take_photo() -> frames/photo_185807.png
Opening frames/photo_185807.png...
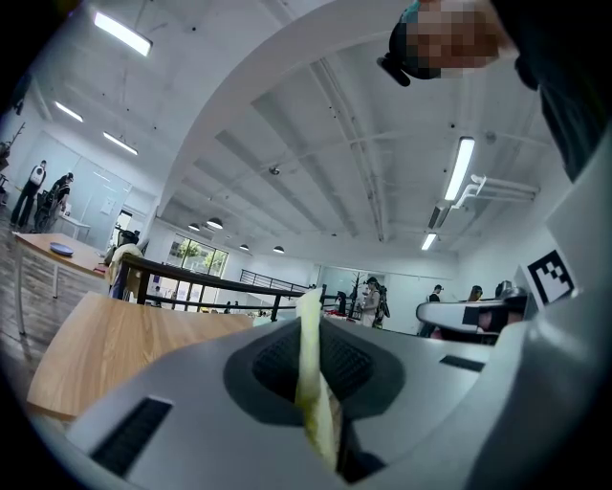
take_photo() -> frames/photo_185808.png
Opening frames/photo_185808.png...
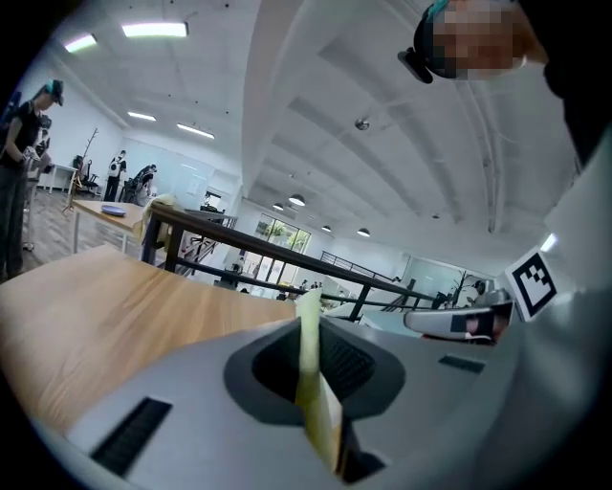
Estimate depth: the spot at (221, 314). About 43 cm
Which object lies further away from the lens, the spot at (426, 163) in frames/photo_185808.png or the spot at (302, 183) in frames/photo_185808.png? The spot at (302, 183) in frames/photo_185808.png
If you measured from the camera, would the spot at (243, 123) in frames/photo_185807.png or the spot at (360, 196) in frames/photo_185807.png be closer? The spot at (243, 123) in frames/photo_185807.png
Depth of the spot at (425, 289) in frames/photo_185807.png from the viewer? About 402 cm
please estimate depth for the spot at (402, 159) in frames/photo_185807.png About 206 cm
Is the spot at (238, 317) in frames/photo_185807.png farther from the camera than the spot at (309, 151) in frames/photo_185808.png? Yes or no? No
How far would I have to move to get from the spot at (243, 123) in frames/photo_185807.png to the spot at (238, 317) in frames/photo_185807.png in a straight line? About 331 cm
